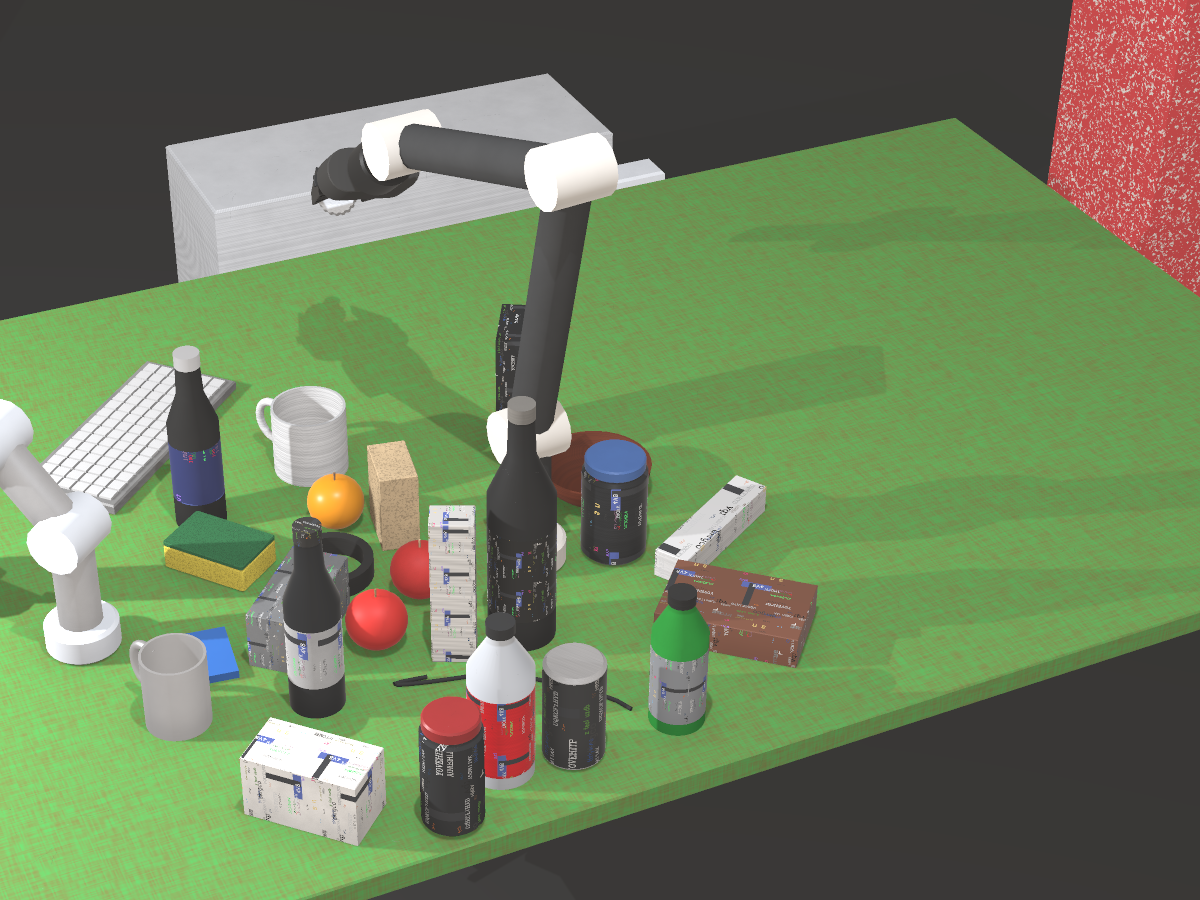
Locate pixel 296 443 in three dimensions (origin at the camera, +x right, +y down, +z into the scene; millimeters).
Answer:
(-363, -8, 2794)

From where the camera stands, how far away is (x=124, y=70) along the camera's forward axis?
5.733 m

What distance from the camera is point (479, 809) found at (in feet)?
7.620

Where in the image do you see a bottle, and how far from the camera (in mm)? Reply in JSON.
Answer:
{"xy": [679, 665], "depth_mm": 2409}

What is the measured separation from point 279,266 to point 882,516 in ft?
3.210

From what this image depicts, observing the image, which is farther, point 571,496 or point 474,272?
point 474,272

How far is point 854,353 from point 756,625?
2.160 ft

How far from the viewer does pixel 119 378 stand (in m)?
3.022

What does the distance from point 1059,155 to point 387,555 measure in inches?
93.90

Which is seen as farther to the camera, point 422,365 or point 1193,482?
point 422,365

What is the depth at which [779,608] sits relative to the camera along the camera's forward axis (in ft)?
8.472

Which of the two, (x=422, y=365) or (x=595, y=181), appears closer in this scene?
(x=595, y=181)

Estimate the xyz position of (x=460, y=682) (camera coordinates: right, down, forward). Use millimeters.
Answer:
(-151, 252, 2528)

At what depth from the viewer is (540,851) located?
3499 mm

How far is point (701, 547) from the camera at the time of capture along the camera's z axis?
2678mm

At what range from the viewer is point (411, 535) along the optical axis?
8.927 feet

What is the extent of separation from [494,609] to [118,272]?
2578 millimetres

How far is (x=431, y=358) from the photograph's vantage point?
121.13 inches
